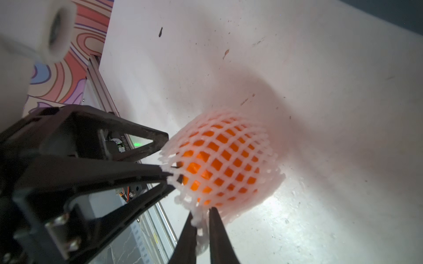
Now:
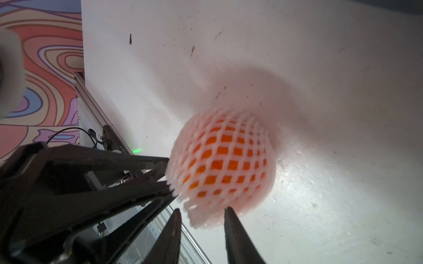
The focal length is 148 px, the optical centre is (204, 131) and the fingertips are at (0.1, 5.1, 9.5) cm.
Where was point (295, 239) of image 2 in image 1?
out of view
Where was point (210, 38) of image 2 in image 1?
[247, 45]
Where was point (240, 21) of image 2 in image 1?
[283, 33]
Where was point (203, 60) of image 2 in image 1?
[234, 65]
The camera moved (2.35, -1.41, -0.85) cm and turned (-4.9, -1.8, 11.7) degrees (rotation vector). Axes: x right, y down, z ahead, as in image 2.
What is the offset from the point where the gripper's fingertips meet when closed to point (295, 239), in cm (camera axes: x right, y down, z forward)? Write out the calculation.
Same point in image 1: out of view, so can't triangulate
Estimated depth ≈ 14.3 cm
Right of the camera ≈ 8.9 cm
Down from the camera ≈ 9.7 cm
Offset = (right, down, depth) - fingertips = (8.9, 9.7, 14.3) - (0.1, 5.1, 9.5) = (8.8, 4.6, 4.8) cm
If I closed now, would that point be between the fingertips? no
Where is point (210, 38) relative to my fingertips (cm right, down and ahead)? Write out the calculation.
Same point in image 1: (247, 45)
Lens distortion: small
Without the rotation = (247, 45) rotated by (4.9, 1.8, -11.7) degrees = (234, 18)
Parallax in x = 234 - 210 = 24 px
Pixels from centre = 234 - 204 = 30 px
Depth = (focal length * move right - pixels from centre * move ahead) / parallax = (148 * 2.35 - 30 * (-0.85)) / 24 = (347.8 - (-25.5)) / 24 = 373.3 / 24 = 15.6 cm
Right of the camera ≈ 0.6 cm
Down from the camera ≈ -9.2 cm
Offset = (right, down, depth) - fingertips = (0.6, -9.2, 15.6) - (0.1, 5.1, 9.5) = (0.5, -14.3, 6.1) cm
If I closed now, would that point be between the fingertips? no
